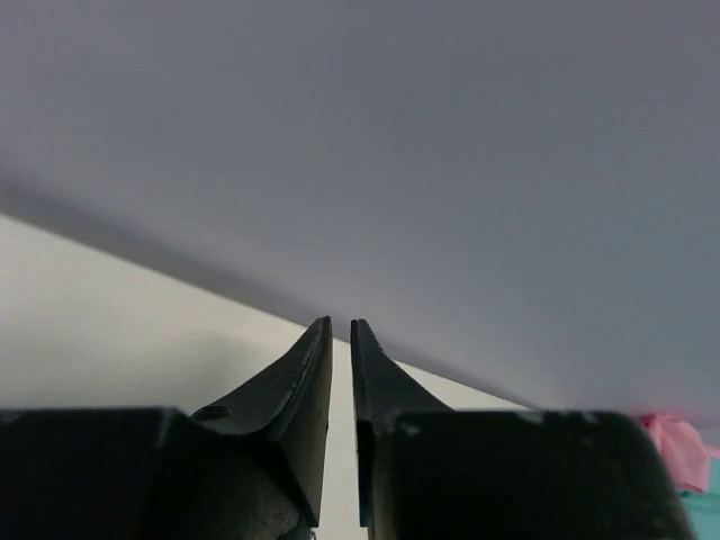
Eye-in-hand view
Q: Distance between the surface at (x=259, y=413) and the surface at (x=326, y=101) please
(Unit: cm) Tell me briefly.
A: Estimated: 7.0 cm.
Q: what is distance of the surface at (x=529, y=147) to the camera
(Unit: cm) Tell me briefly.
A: Depth: 11.4 cm.
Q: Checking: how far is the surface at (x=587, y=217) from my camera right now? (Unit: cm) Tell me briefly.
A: It's about 14.1 cm away.
